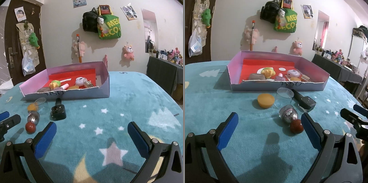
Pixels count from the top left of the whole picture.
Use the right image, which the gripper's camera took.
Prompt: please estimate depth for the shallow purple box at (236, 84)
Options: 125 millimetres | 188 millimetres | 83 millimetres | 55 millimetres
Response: 188 millimetres

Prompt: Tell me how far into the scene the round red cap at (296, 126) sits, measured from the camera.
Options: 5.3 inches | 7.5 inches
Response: 5.3 inches

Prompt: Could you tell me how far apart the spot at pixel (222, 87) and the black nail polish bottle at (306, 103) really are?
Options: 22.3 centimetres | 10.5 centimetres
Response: 22.3 centimetres

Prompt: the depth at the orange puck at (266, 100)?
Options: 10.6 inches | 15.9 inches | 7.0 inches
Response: 7.0 inches

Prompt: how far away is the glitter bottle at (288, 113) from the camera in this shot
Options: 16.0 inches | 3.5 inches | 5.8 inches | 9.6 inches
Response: 5.8 inches

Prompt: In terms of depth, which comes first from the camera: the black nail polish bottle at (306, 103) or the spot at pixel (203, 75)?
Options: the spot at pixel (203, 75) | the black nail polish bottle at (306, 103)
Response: the black nail polish bottle at (306, 103)

